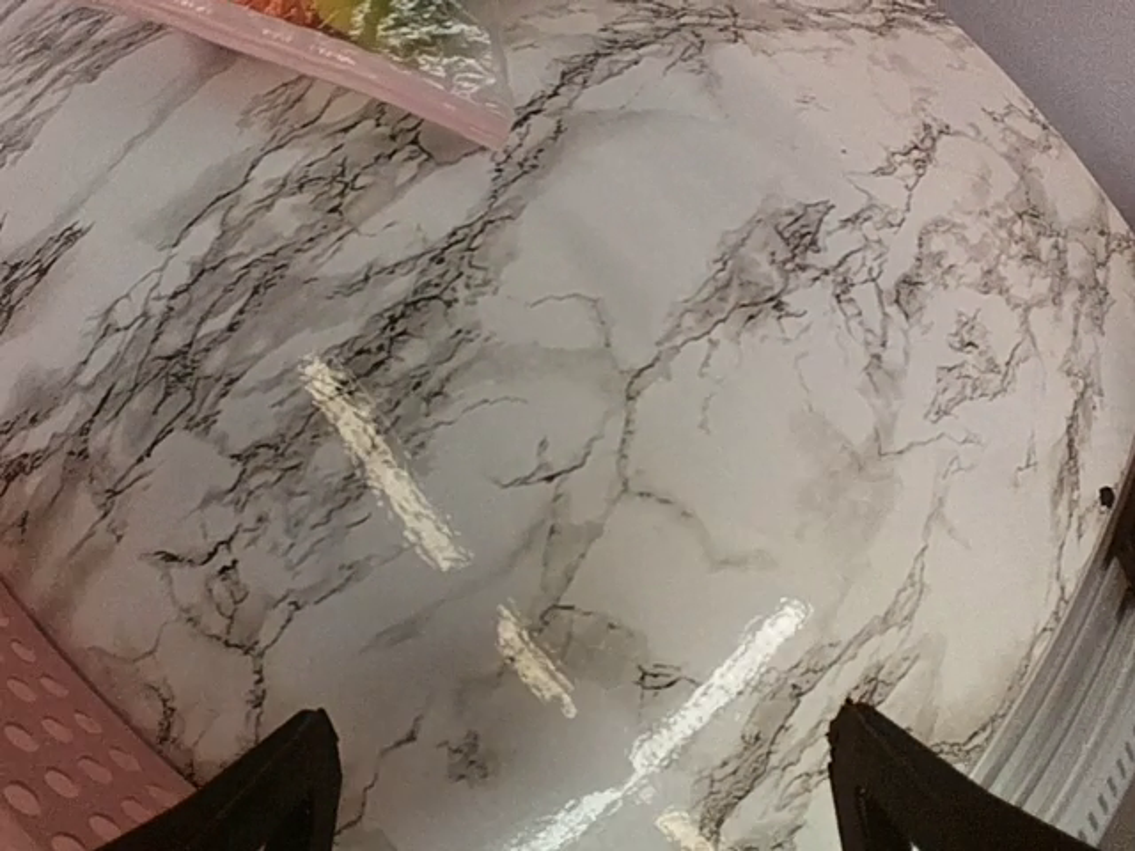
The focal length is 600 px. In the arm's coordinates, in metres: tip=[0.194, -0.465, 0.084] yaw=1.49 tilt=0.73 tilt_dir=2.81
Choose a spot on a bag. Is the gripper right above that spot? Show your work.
Bag: pixel (428, 57)
Spot straight below the gripper: (531, 693)
Error right in the image ≈ -0.041 m
Error up in the image ≈ 0.186 m
Image right, in the arm's axes = (cos(yaw), sin(yaw)) = (cos(1.49), sin(1.49)) = (0.081, 0.997)
Image up, in the arm's axes = (-sin(yaw), cos(yaw)) = (-0.997, 0.081)
Move = error right × image right + error up × image up = -0.041 × (0.081, 0.997) + 0.186 × (-0.997, 0.081) = (-0.189, -0.026) m
Target = tip + move = (0.194, -0.465) + (-0.189, -0.026) = (0.005, -0.491) m
Distance to move = √((-0.189)² + (-0.026)²) = 0.191 m
Lined up (within 0.02 m)? 0.191 ≥ 0.02, so no
